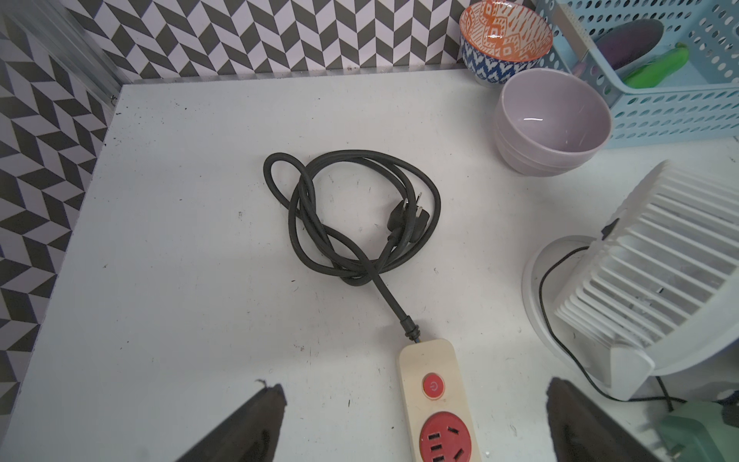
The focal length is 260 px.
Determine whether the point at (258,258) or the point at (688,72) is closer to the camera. The point at (258,258).
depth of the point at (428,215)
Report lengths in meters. About 0.276m.
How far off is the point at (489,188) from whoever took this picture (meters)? About 0.300m.
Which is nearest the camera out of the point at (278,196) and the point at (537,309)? The point at (537,309).
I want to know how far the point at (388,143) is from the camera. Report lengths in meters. About 0.329m.
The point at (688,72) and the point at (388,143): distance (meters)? About 0.472m.
